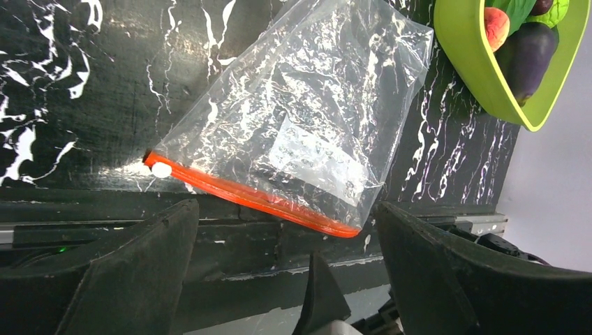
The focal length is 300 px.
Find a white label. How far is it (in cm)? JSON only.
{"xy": [305, 156], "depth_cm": 35.6}
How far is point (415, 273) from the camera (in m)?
0.10
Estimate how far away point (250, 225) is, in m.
0.34
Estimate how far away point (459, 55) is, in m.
0.43
